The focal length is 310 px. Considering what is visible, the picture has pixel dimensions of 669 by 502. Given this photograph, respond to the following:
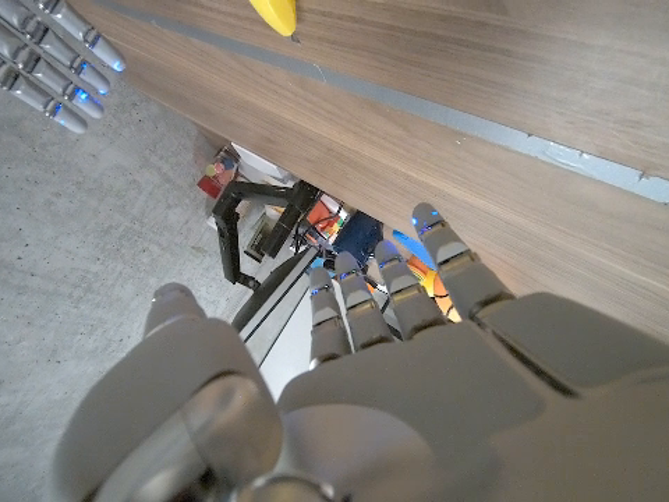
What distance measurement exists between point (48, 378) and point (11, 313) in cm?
28.3

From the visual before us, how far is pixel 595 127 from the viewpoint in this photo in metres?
0.197

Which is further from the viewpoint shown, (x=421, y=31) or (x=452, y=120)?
(x=452, y=120)

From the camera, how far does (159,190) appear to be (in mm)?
932

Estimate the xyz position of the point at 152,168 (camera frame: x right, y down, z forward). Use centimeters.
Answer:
(-54.0, -22.5, 88.5)

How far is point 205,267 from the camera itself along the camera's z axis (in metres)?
1.262

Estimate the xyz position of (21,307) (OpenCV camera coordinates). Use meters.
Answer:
(-0.817, 0.135, 0.738)

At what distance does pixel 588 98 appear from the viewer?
186 mm

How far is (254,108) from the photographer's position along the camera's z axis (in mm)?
445

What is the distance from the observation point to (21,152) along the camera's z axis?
61.9 centimetres

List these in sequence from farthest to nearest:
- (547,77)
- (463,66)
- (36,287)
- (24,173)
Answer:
(36,287), (24,173), (463,66), (547,77)

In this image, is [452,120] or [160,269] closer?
[452,120]

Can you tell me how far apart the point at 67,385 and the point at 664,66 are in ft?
4.612

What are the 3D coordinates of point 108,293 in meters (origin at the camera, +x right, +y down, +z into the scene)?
(-0.731, 0.126, 0.935)

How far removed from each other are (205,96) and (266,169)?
0.213 meters

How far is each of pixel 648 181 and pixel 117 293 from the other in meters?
1.200

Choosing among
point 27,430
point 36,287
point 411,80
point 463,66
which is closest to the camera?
point 463,66

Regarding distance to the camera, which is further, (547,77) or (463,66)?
(463,66)

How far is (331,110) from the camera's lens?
34.0 centimetres

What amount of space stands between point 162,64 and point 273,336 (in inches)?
78.05

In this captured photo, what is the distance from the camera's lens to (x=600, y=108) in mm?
187

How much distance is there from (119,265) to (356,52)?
0.991 meters

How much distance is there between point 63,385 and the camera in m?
0.940
